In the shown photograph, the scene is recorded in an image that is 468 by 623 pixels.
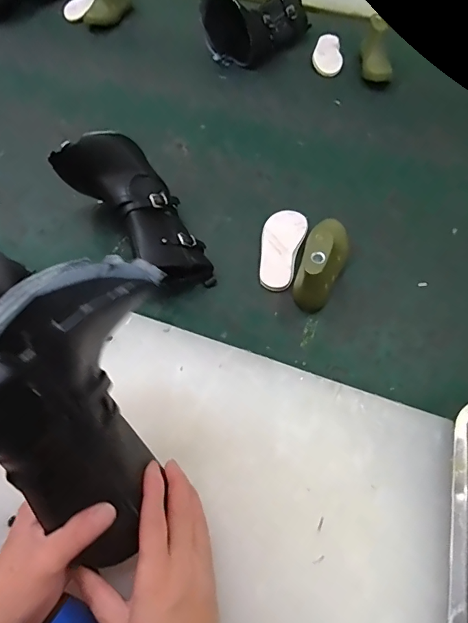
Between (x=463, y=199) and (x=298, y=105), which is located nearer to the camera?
(x=463, y=199)

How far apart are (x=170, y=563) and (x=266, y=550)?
0.287 feet

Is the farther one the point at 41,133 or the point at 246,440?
the point at 41,133

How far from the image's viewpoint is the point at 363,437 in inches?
15.43

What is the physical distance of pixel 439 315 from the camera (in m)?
0.53

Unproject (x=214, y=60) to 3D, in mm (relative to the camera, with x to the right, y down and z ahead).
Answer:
(-37, -489, 831)

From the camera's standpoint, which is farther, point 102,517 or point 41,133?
point 41,133

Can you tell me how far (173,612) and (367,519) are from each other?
17.1 cm

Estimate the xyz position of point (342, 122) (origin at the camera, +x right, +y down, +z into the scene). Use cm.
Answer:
(18.6, -32.4, 73.2)

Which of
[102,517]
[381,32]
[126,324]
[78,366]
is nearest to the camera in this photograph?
[78,366]

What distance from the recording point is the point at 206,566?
1.009ft

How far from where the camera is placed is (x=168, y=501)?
0.32 m

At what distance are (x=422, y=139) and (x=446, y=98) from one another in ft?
0.46

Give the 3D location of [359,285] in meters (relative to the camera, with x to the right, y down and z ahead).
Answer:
(0.161, -0.034, 0.547)

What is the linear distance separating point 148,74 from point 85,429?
0.77m

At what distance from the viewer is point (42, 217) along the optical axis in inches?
23.91

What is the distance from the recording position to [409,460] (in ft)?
1.25

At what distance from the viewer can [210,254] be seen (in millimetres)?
566

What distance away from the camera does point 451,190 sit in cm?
63.5

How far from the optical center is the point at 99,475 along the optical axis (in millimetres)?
285

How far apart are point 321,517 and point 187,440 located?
0.13 metres

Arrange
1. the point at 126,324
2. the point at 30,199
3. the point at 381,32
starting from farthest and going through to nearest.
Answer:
the point at 381,32, the point at 30,199, the point at 126,324

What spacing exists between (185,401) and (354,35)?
2.757 ft
